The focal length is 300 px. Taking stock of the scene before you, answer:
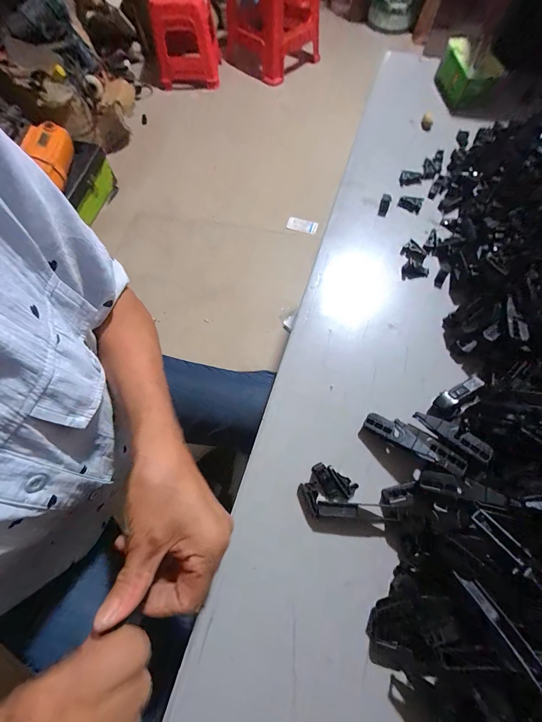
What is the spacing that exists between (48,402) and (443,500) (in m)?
0.302

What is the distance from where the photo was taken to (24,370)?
184 mm

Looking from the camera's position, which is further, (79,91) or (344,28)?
(344,28)

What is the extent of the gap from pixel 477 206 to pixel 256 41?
189.0 cm

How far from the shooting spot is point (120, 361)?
266 mm

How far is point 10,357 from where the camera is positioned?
0.174 m

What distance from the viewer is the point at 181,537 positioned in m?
0.195

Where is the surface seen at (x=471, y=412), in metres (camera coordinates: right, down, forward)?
(0.185, 0.047, 0.275)

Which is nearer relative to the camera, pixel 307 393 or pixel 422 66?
pixel 307 393

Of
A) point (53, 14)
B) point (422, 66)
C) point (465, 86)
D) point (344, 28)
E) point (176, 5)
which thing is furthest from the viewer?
point (344, 28)

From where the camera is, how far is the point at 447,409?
0.930ft

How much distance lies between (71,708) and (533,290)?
1.470 feet

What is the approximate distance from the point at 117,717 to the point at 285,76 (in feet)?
7.075

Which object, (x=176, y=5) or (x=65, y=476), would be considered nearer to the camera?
(x=65, y=476)

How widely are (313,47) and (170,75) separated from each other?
2.514 feet

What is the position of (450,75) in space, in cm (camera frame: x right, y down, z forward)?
(33.1, -52.6, 54.9)

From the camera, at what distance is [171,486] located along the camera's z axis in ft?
0.677

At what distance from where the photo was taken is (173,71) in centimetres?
151.5

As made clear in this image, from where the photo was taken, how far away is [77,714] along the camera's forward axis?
0.455 feet

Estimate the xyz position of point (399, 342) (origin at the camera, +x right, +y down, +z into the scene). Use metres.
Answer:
(0.153, -0.022, 0.354)

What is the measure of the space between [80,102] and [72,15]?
293 millimetres

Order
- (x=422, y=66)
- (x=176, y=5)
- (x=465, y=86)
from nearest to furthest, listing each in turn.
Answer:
(x=465, y=86)
(x=422, y=66)
(x=176, y=5)

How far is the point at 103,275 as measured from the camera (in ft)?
0.885
